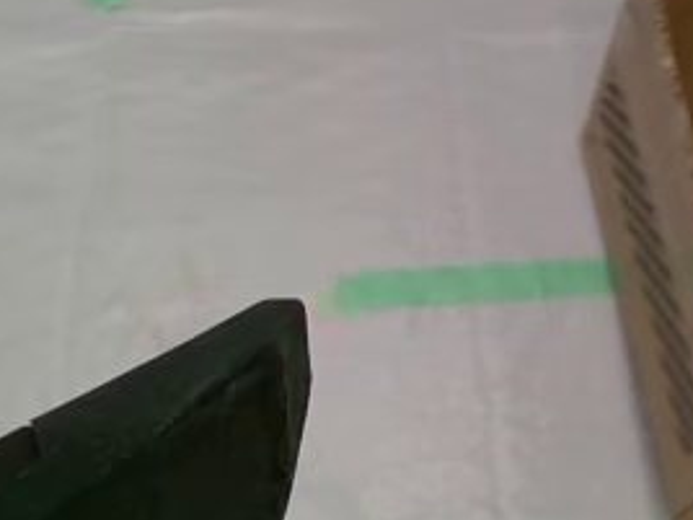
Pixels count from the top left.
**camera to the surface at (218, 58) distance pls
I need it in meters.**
The surface at (218, 58) sits about 0.489 meters away.

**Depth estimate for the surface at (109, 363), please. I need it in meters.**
I'd estimate 0.419 meters.

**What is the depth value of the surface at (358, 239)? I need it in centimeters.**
43.1 centimeters.

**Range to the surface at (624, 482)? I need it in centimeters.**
Looks like 37.1 centimeters.

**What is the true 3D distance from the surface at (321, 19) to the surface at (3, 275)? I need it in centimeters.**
It's about 18.2 centimeters.

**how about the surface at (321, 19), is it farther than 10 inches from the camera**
yes

